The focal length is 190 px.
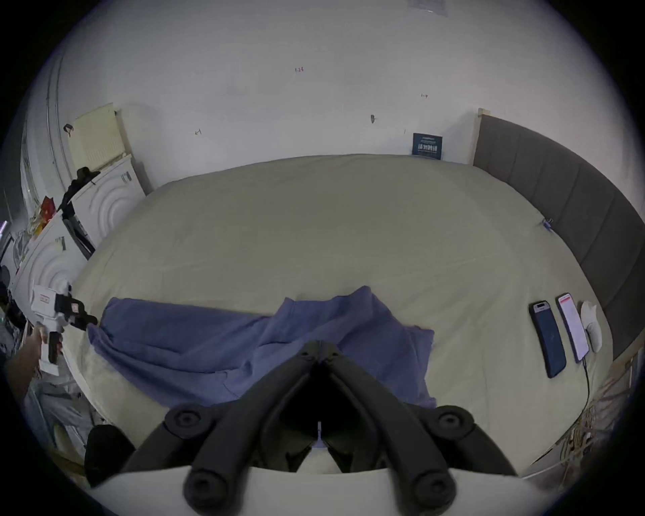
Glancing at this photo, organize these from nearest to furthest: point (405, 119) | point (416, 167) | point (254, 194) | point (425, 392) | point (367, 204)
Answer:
1. point (425, 392)
2. point (367, 204)
3. point (254, 194)
4. point (416, 167)
5. point (405, 119)

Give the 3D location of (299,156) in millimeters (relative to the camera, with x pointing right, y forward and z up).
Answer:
(-127, 929, 549)

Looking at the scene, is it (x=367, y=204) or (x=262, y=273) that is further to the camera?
(x=367, y=204)

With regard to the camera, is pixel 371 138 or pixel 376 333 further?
pixel 371 138

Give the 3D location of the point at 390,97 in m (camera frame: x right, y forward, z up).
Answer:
(0.333, 0.677, 0.785)

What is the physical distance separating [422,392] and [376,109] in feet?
3.493

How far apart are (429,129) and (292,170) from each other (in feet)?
2.513

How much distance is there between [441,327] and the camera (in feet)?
0.734

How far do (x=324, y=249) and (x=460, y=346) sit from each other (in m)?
0.276

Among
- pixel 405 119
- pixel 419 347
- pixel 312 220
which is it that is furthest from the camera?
pixel 405 119

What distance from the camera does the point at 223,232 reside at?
0.426 m

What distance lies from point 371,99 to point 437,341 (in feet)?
3.312

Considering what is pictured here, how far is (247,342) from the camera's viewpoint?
21.1 cm

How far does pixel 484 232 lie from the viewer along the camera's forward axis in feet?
1.134

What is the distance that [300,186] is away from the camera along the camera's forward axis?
1.896ft

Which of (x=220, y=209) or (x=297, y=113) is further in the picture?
(x=297, y=113)

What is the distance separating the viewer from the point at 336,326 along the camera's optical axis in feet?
0.693

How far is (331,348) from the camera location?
0.310 ft

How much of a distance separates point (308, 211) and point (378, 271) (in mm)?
240

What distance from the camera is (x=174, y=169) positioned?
0.954 meters

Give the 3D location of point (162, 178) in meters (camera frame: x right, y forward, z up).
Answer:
(-1.172, 0.993, 0.583)

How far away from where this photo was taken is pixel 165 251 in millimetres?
400

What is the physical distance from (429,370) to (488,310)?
0.495ft
